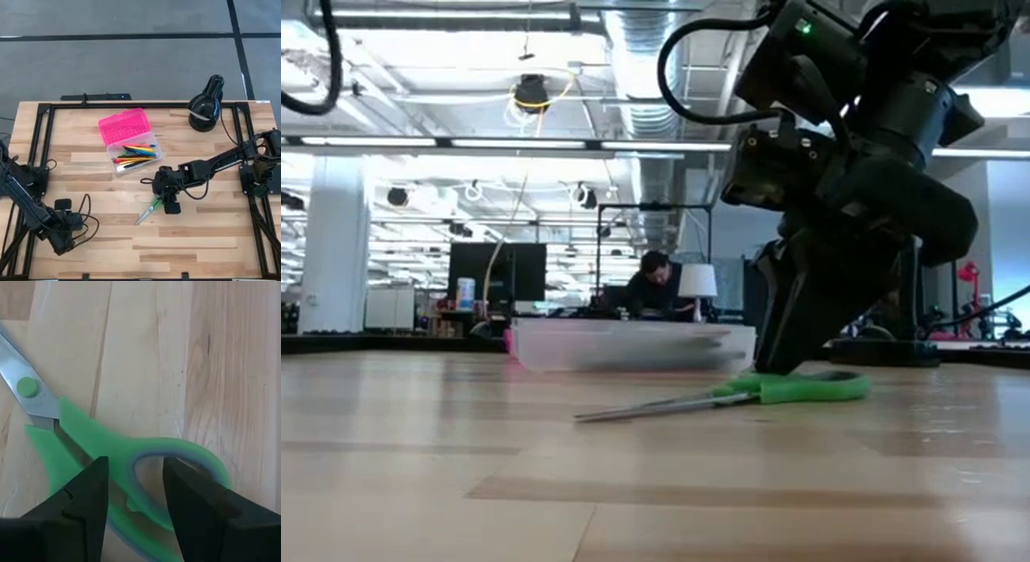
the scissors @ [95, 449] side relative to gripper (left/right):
left
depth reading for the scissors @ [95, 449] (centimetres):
12.0
